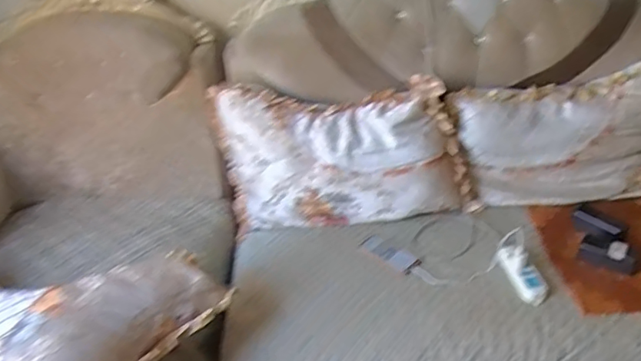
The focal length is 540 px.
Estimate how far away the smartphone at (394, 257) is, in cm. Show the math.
Opposite edges: (365, 239), (414, 267)
Actual size across the line of sight ≈ 15.3 cm
Size in the image = √((414 - 365)² + (267 - 239)²) = 56 px
Depth = focal length × actual size / size in the image = 540 × 15.3 / 56 = 147.5 cm
